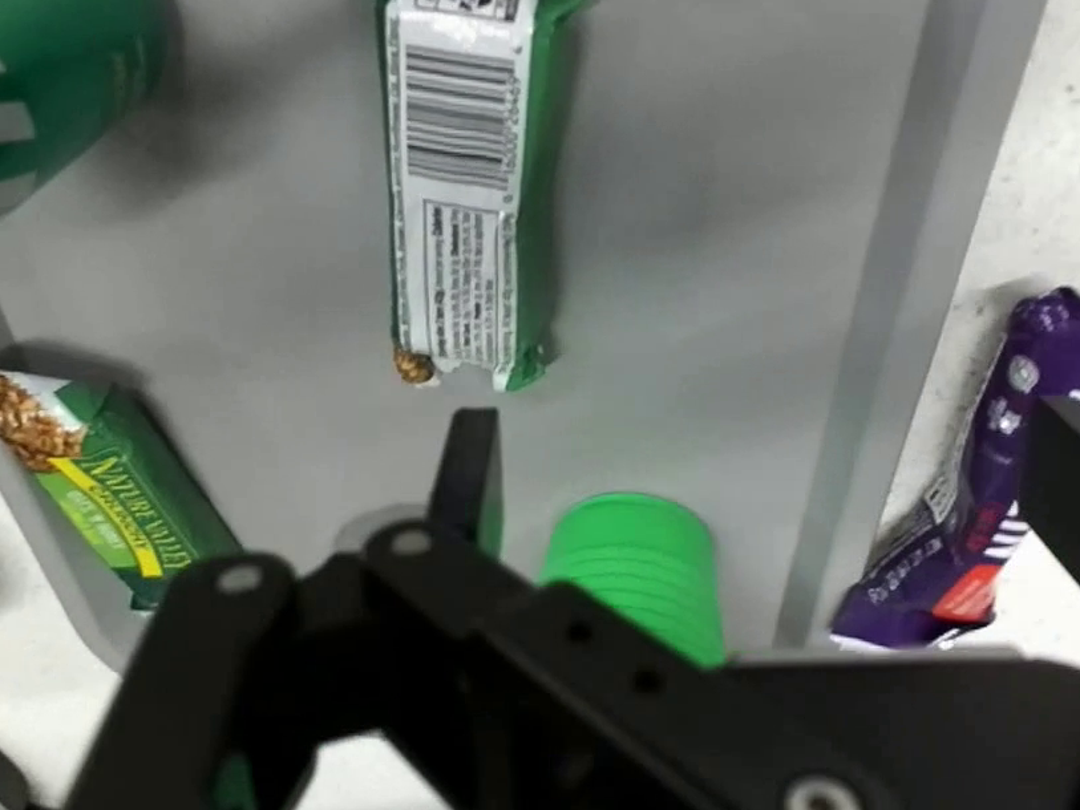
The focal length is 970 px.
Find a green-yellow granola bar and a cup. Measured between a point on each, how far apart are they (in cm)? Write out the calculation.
Green-yellow granola bar: pixel (113, 481), depth: about 32.4 cm
Cup: pixel (651, 570), depth: about 30.2 cm
Gap in the image plane: about 18.0 cm
Depth gap = 32.4 - 30.2 = 2.2 cm
Distance = sqrt(gap in the image plane^2 + depth gap^2) = sqrt(18.0^2 + 2.2^2) = 18.1 cm
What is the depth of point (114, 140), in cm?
26.8
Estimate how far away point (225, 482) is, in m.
0.356
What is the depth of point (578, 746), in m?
0.081
